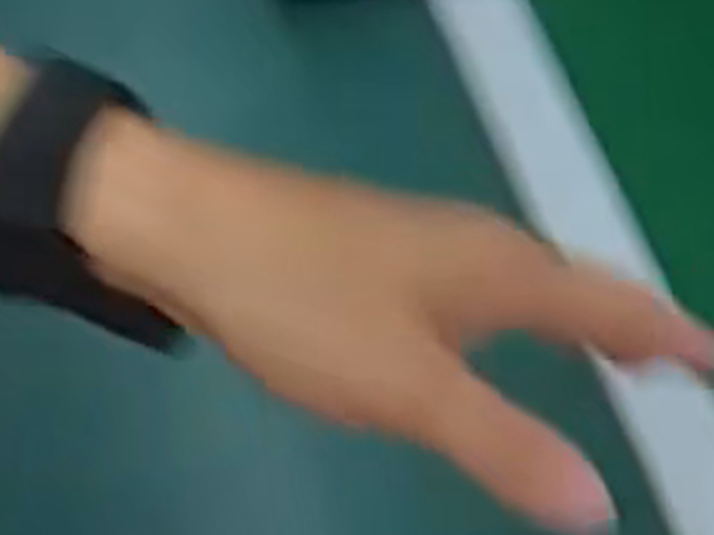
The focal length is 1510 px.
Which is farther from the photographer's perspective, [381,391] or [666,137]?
[666,137]

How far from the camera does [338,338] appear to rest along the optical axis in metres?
0.370

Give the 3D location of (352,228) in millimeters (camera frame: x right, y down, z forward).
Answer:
(-1, -10, 378)

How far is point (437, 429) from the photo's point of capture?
1.232ft

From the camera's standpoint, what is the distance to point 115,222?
36.2cm

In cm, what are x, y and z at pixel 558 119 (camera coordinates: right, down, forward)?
(11.5, -8.5, 86.1)

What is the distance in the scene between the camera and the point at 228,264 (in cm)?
36.4

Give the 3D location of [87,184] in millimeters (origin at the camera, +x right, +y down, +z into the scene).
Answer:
(-64, -20, 365)

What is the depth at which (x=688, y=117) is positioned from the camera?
85.3 cm

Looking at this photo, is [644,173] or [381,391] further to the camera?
[644,173]

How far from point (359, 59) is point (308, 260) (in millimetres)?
507

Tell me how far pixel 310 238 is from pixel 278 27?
513mm

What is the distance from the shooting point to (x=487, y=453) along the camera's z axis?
37.8 centimetres

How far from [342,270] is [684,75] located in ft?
1.725

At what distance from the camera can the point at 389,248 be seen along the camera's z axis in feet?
1.244

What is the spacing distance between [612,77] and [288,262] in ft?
1.739

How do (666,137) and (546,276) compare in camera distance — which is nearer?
(546,276)

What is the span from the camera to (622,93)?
2.808ft

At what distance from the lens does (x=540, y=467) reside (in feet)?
1.236

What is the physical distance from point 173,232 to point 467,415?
0.085m
